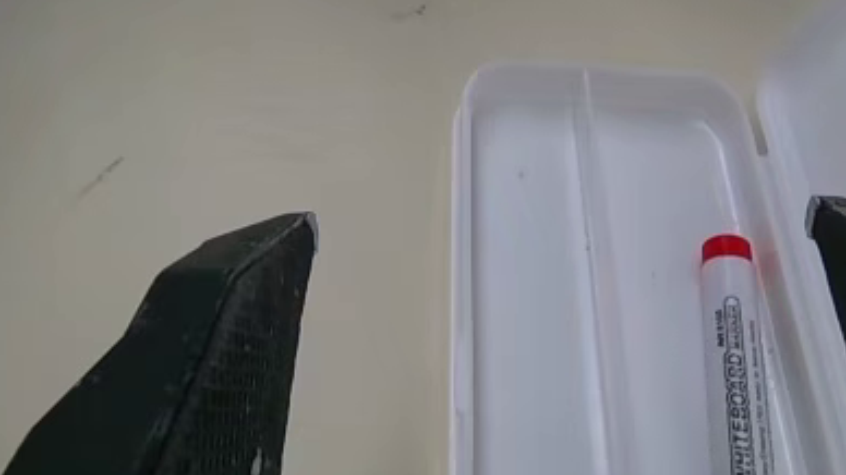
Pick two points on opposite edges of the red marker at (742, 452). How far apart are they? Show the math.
True size ≈ 1.4 cm
Opposite edges: (710, 455), (771, 450)
Size in the image = √((771 - 710)² + (455 - 450)²) = 61 px
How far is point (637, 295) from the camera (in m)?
0.23
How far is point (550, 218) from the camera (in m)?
0.24
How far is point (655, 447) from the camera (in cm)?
20.5
